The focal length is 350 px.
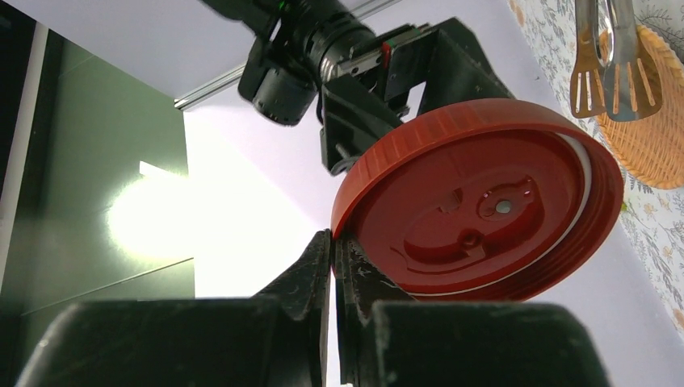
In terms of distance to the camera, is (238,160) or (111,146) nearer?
(238,160)

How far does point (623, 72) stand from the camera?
338 millimetres

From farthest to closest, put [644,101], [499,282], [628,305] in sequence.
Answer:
1. [628,305]
2. [644,101]
3. [499,282]

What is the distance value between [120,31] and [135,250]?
2.599 ft

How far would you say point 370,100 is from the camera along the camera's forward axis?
8.24 inches

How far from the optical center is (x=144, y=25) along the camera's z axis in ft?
2.734

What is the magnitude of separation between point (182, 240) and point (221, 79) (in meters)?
0.573

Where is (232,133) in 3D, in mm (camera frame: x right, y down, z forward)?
(-313, -171, 992)

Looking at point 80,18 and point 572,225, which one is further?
point 80,18

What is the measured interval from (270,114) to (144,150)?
4.319 feet

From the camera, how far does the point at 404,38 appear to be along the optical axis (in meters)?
0.240

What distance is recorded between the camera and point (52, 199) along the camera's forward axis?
158.8cm

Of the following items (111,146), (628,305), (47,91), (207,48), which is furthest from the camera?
(47,91)

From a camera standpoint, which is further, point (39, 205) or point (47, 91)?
point (47, 91)

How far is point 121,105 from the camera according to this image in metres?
1.562

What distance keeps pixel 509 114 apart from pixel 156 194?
1431 millimetres

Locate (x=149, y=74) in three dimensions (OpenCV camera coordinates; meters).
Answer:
(-0.544, -0.337, 0.982)

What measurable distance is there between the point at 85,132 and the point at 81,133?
0.023 m

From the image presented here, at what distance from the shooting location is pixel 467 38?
23.8cm

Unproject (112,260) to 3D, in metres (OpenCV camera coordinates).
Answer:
(-0.883, 0.257, 1.326)

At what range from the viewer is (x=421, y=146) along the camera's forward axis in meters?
0.108

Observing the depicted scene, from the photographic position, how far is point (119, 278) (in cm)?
128.4

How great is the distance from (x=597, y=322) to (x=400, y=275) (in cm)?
56.9
